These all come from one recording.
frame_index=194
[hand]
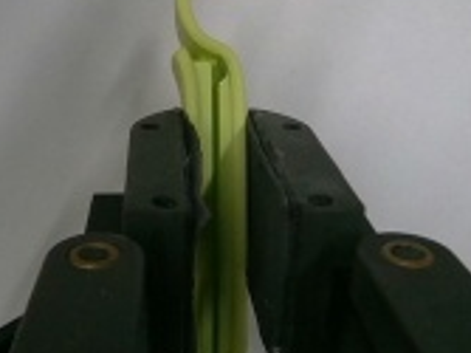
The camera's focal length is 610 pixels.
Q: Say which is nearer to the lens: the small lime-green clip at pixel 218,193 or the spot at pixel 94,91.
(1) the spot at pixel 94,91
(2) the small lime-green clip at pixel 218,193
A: (2) the small lime-green clip at pixel 218,193
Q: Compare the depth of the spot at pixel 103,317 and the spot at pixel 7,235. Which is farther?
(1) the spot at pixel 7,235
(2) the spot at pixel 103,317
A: (1) the spot at pixel 7,235
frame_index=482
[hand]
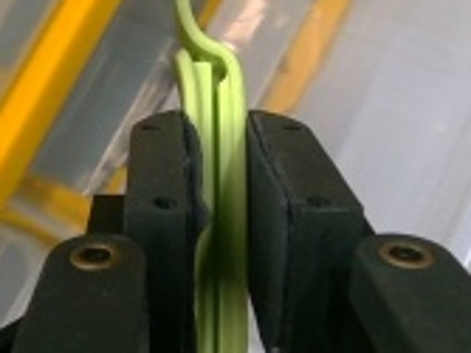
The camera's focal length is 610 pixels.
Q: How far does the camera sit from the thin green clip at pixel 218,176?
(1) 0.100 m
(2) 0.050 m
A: (1) 0.100 m
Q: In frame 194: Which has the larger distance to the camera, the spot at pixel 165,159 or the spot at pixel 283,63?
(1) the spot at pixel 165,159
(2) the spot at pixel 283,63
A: (2) the spot at pixel 283,63
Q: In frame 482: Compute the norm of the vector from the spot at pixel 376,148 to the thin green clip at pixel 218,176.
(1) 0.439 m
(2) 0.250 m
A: (2) 0.250 m
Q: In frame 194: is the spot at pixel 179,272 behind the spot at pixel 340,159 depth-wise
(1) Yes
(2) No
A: (2) No
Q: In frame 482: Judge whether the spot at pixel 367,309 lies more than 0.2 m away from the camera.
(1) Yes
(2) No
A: (2) No
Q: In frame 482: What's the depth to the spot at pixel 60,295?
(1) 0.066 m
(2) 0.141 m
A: (1) 0.066 m
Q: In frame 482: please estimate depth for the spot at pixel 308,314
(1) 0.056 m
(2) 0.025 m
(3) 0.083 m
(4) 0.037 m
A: (3) 0.083 m
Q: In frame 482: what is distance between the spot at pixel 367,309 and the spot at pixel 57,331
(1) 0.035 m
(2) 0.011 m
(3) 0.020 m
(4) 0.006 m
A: (1) 0.035 m
